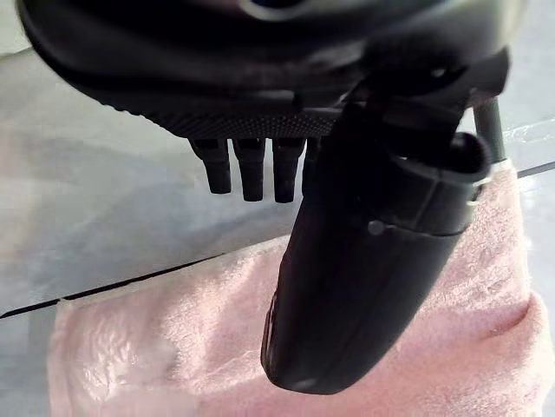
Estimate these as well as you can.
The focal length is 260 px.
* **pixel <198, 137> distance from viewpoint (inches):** 3.3
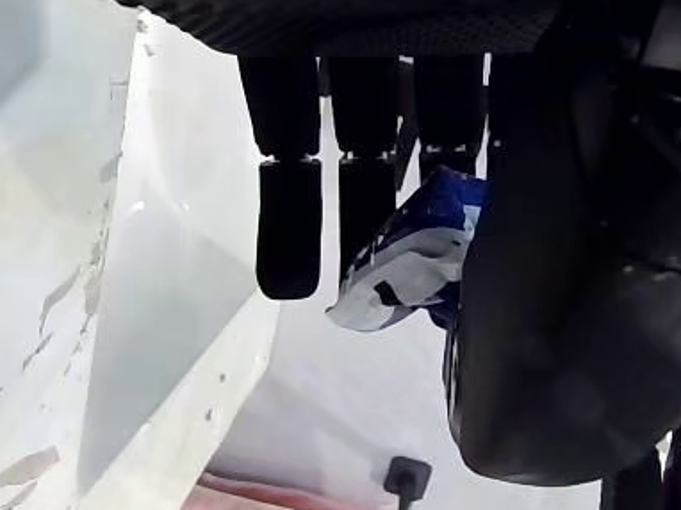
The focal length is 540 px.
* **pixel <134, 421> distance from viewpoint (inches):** 14.6
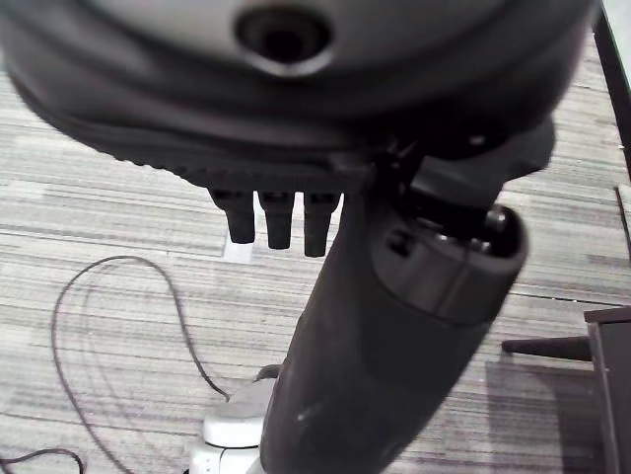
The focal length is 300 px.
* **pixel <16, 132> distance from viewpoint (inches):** 25.1
